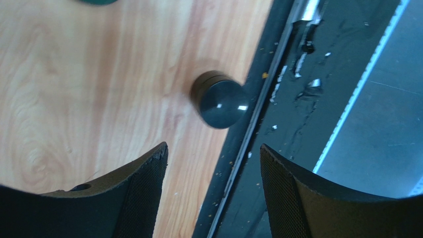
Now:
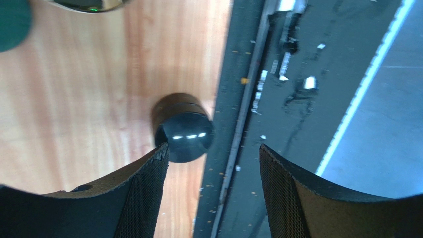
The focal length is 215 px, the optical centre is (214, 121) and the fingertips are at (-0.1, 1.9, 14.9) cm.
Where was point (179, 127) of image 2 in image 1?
[221, 93]
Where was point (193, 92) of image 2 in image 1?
[229, 73]
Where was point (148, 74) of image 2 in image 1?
[199, 50]
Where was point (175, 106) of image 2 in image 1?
[216, 78]
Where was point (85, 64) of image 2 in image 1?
[153, 30]
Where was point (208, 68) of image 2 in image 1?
[244, 55]
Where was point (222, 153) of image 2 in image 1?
[235, 141]
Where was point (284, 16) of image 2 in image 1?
[304, 24]
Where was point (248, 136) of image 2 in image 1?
[263, 123]
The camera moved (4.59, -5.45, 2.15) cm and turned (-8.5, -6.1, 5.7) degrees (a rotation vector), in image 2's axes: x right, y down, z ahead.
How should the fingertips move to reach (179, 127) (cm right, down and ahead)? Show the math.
Same point in image 1: (221, 93)
Lens distortion: small
With the camera's turn undone = (221, 93) rotated by (8.5, 6.1, -5.7) degrees = (240, 58)
Parallax in y = 58 − 127 = -69 px
Pixels from centre = 58 − 121 = -63 px
Depth = (focal length × move down − pixels from centre × move ahead) ÷ parallax = (215 × (-5.45) − (-63) × 2.15) ÷ (-69) = (-1171.75 − (-135.45)) ÷ (-69) = -1036.3 ÷ (-69) = 15.0 cm
Right of the camera = (x − centre x) × depth ÷ focal length = (179 − 214) × 15.0 ÷ 215 = -2.4 cm
Down from the camera = (y − centre y) × depth ÷ focal length = (127 − 121) × 15.0 ÷ 215 = 0.4 cm
Offset = (right, down, depth) − fingertips = (-2.4, 0.4, 15.0) − (-0.1, 1.9, 14.9) = (-2.3, -1.5, 0.1) cm
Between the fingers? maybe
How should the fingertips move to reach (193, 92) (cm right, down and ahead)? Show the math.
Same point in image 1: (229, 73)
Lens distortion: small
With the camera's turn undone = (229, 73) rotated by (8.5, 6.1, -5.7) degrees = (247, 35)
Parallax in y = 35 − 92 = -57 px
Pixels from centre = 35 − 121 = -86 px
Depth = (focal length × move down − pixels from centre × move ahead) ÷ parallax = (215 × (-5.45) − (-86) × 2.15) ÷ (-57) = (-1171.75 − (-184.9)) ÷ (-57) = -986.85 ÷ (-57) = 17.3 cm
Right of the camera = (x − centre x) × depth ÷ focal length = (193 − 214) × 17.3 ÷ 215 = -1.7 cm
Down from the camera = (y − centre y) × depth ÷ focal length = (92 − 121) × 17.3 ÷ 215 = -2.3 cm
Offset = (right, down, depth) − fingertips = (-1.7, -2.3, 17.3) − (-0.1, 1.9, 14.9) = (-1.6, -4.2, 2.4) cm
Between the fingers? no
